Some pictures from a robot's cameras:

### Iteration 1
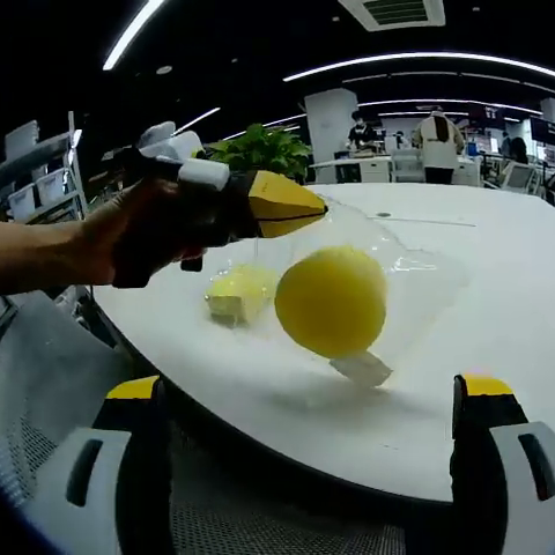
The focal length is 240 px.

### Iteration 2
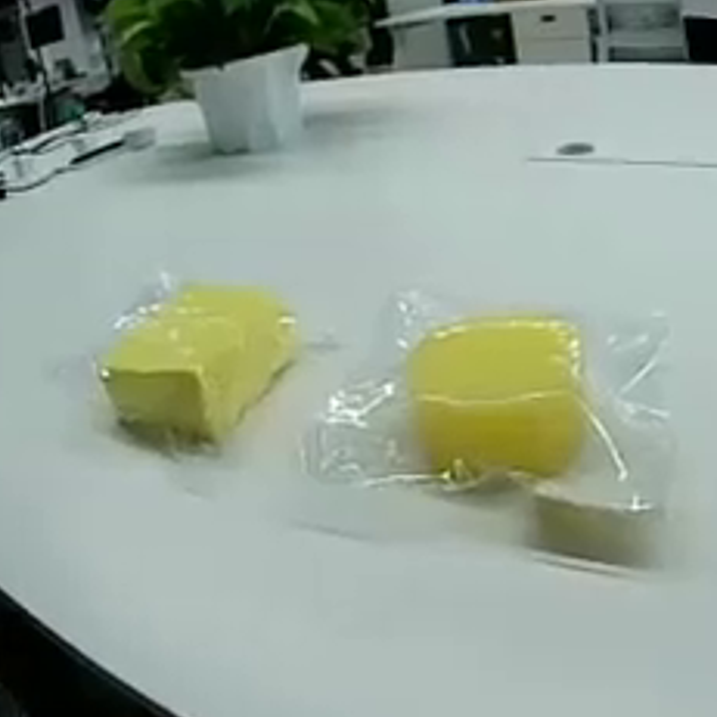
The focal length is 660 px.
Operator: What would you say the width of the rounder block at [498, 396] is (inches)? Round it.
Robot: About 3 inches.
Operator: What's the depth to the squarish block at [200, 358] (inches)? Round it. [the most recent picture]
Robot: About 12 inches.
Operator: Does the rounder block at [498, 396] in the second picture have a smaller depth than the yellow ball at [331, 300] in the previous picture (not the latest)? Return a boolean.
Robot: False
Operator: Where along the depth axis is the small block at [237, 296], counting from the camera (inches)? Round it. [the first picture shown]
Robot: About 12 inches.
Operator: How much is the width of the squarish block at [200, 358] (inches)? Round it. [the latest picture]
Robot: About 4 inches.
